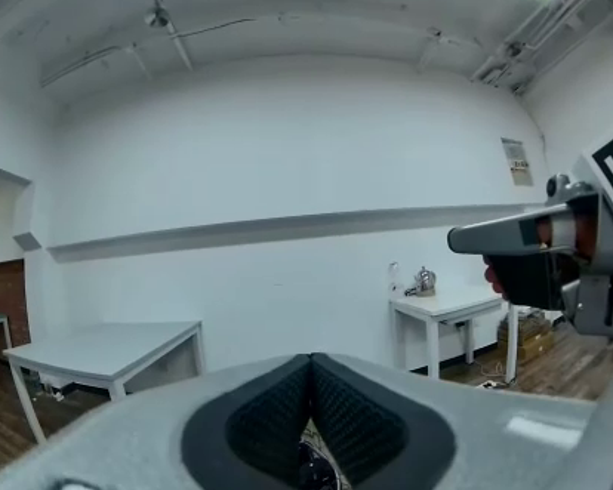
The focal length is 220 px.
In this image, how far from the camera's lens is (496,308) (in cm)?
127.2

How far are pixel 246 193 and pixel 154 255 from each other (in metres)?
0.953

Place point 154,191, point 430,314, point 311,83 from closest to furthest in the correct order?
1. point 430,314
2. point 154,191
3. point 311,83

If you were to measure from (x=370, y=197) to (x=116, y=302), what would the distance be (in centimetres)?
236.3

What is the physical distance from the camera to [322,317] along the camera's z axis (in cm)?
171.5

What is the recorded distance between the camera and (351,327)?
1.722 metres

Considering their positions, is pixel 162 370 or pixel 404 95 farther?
pixel 404 95

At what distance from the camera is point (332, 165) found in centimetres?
168.4

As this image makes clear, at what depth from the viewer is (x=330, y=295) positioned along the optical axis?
173.4 cm

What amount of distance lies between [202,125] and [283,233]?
44.88 inches

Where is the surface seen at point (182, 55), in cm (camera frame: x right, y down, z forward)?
(-108.9, -166.8, 148.4)

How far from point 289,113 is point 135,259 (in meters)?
1.800

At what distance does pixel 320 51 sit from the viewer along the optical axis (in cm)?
176.5

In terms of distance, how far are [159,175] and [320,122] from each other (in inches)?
54.36

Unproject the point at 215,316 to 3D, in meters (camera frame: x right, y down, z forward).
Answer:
(-0.726, 0.564, 1.669)

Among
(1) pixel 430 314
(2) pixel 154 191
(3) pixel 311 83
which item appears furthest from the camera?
(3) pixel 311 83

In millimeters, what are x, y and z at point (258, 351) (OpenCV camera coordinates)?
(-386, 849, 1662)

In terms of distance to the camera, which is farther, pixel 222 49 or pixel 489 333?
pixel 489 333

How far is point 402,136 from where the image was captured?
1756 mm

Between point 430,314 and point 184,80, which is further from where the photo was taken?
point 184,80

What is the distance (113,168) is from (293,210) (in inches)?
65.55

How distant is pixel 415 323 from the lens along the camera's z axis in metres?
1.749

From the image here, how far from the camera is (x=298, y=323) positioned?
170.1 centimetres
